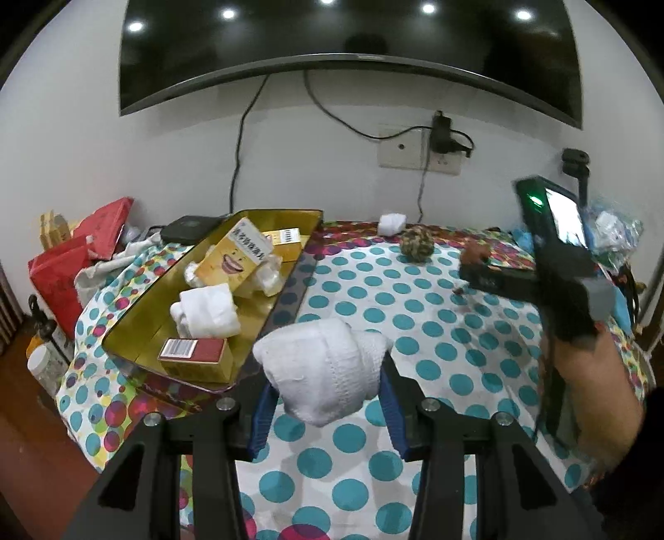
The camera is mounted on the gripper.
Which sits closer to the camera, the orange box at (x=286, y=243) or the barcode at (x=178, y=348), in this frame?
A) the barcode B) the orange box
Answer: A
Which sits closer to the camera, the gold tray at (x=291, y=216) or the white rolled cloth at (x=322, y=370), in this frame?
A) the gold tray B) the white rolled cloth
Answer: B
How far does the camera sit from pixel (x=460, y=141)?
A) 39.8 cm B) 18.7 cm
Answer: A
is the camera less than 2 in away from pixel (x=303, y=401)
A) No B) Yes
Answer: A
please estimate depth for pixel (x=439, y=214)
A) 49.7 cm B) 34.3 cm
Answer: A
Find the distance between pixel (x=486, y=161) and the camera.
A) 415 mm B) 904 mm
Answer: A
